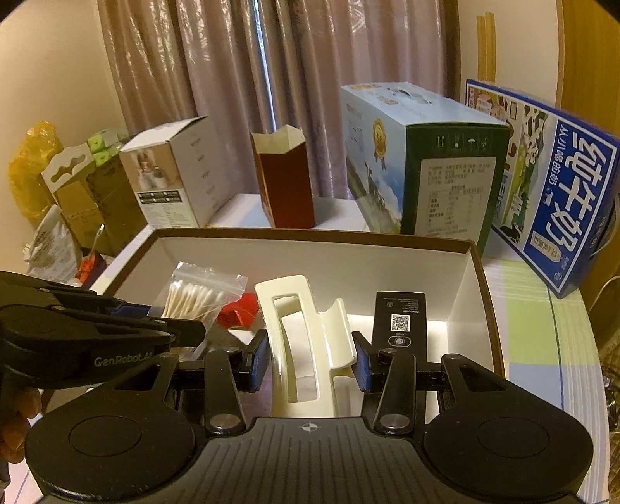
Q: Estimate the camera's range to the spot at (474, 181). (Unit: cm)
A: 25.6 centimetres
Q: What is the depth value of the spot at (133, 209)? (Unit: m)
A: 1.062 metres
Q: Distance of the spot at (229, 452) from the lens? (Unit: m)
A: 0.047 metres
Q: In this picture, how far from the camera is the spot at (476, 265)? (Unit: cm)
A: 21.0 centimetres
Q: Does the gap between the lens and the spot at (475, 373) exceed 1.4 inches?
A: yes
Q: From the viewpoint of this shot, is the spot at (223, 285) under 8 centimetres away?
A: no
